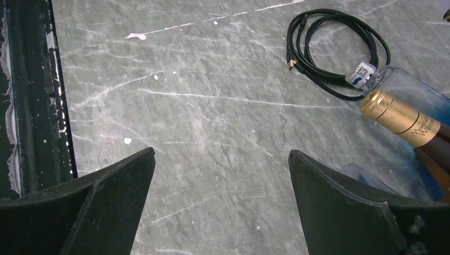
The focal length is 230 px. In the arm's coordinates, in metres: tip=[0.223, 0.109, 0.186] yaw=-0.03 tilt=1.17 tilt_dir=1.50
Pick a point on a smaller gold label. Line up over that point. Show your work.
Smaller gold label: at (421, 133)
Where the gripper would land: (214, 178)
Gap right in the image ≈ 0.187 m
Gap up in the image ≈ 0.030 m
Image right, in the arm's axes = (cos(yaw), sin(yaw)) = (cos(-0.03), sin(-0.03)) = (1.000, -0.030)
Image up, in the arm's axes = (-sin(yaw), cos(yaw)) = (0.030, 1.000)
Move = gap right × image right + gap up × image up = 0.187 × (1.000, -0.030) + 0.030 × (0.030, 1.000) = (0.188, 0.024) m
Target = tip + move = (0.223, 0.109) + (0.188, 0.024) = (0.411, 0.133) m
Length of the move = √(0.188² + 0.024²) = 0.190 m
Lined up before moving (within 0.02 m)? 0.190 ≥ 0.02, so no
